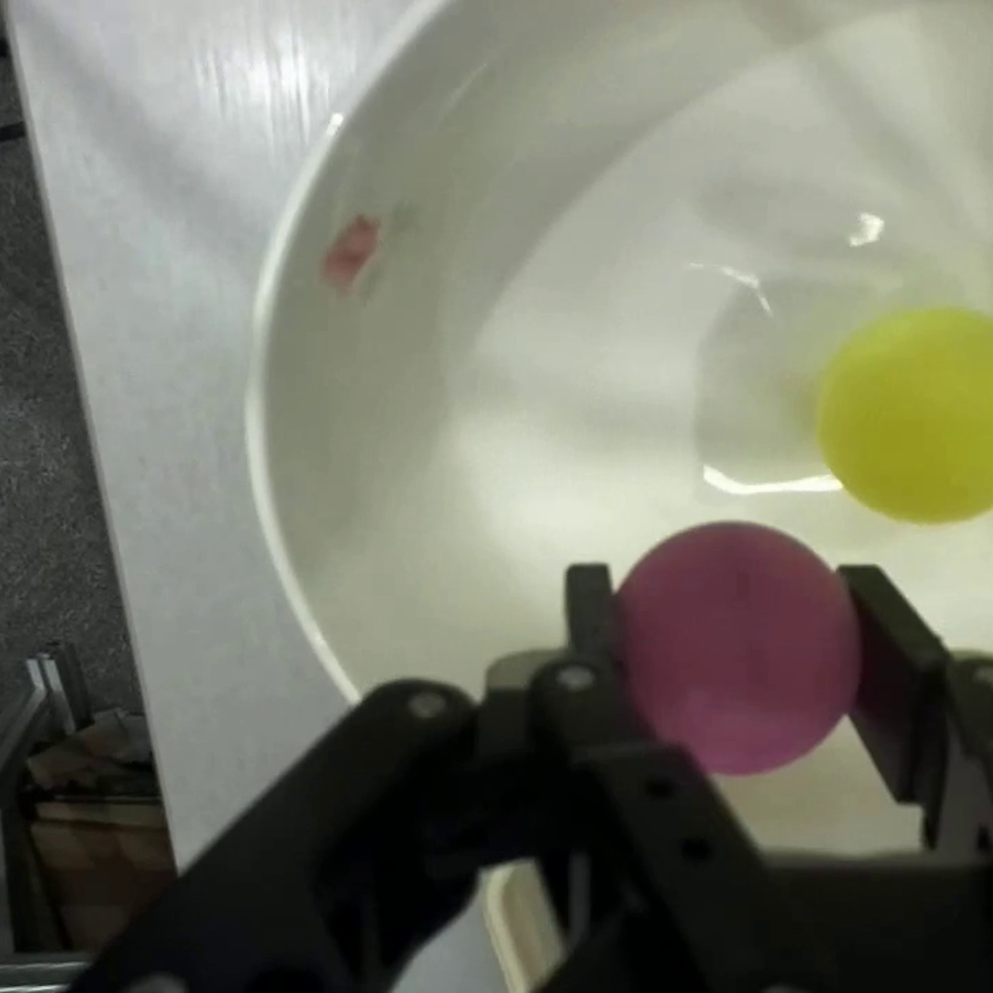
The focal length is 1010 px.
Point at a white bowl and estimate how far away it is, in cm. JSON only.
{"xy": [389, 454], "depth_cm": 17.9}
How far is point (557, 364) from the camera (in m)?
0.199
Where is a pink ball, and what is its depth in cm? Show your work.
Location: (738, 644)
Endpoints: (711, 524), (774, 769)
Size in pixels = √((774 - 711)² + (769 - 524)²) = 253 px
True size ≈ 3.9 cm
Depth = focal length × true size / size in pixels = 1010 × 3.9 / 253 = 15.6 cm
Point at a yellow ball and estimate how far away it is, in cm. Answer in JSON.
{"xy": [934, 413], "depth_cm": 17.6}
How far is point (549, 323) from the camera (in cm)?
19.4
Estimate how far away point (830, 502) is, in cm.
21.0
